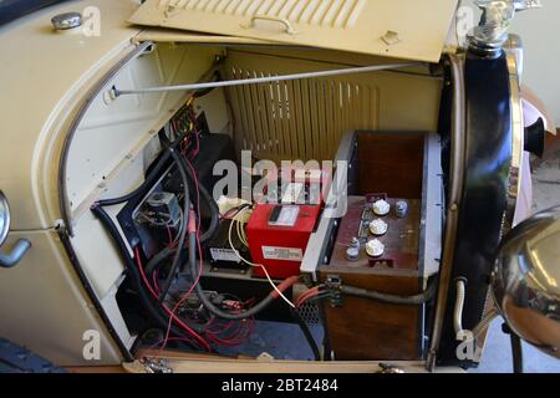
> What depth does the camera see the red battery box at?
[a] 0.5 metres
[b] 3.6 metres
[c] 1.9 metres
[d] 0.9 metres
[c]
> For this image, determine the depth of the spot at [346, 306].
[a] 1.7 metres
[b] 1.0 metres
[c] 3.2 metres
[a]
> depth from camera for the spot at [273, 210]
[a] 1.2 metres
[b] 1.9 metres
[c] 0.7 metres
[b]
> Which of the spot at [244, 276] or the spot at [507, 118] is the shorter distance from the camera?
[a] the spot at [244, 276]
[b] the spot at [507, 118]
[b]
